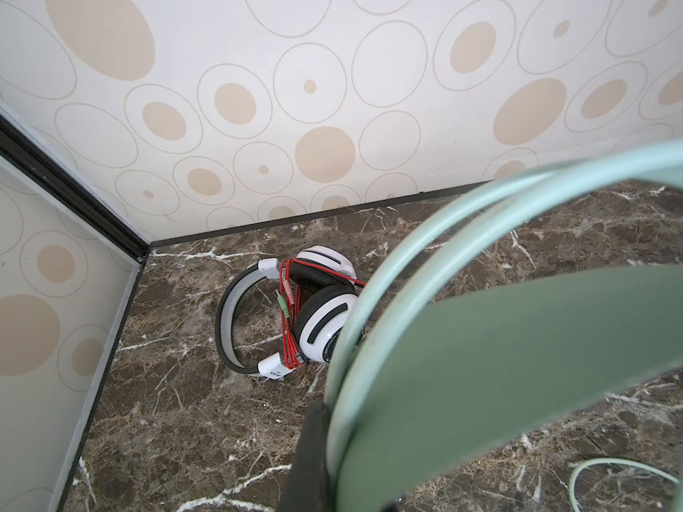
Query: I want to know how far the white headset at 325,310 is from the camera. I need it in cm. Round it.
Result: 34 cm.
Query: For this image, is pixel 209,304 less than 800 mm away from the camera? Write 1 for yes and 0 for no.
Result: 1
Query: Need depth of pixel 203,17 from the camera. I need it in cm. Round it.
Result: 33 cm.
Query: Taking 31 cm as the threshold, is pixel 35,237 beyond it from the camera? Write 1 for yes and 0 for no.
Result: 1
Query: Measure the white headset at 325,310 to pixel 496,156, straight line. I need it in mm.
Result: 419 mm.
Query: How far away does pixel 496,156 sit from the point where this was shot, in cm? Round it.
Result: 53 cm.
